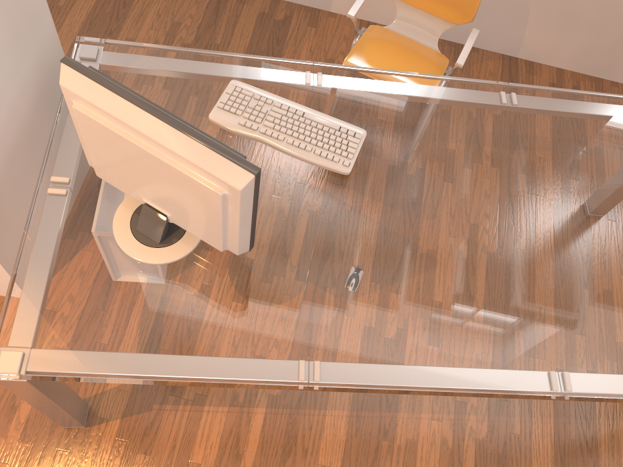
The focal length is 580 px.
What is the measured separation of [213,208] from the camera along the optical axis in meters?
1.36

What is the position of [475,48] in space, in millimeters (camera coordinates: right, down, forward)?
(900, -1013, 3180)

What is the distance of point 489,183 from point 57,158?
1.29 meters

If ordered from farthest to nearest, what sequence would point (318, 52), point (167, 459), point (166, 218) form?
1. point (318, 52)
2. point (167, 459)
3. point (166, 218)

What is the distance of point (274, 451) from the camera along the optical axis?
2087 millimetres

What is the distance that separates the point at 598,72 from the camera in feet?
10.4

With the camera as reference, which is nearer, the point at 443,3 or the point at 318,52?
the point at 443,3

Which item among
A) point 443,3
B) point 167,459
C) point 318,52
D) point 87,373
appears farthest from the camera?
point 318,52

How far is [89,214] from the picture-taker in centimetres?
160

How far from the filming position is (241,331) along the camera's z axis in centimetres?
150

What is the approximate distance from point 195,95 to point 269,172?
358mm

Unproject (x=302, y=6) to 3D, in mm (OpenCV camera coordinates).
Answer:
(-46, -1224, 3154)

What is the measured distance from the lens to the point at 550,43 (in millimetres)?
3069

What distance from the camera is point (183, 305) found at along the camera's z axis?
4.98 feet

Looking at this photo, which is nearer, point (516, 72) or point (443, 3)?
point (443, 3)

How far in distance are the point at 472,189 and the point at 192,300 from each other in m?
0.91

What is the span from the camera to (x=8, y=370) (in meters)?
1.39

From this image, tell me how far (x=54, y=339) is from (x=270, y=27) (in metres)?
2.14

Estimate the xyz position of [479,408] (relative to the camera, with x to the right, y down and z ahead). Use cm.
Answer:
(65, 68, 226)

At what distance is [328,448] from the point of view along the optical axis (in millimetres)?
2115

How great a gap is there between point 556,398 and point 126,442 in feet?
4.65

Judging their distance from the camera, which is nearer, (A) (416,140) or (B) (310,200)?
(B) (310,200)

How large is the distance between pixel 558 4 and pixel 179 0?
1.91 m
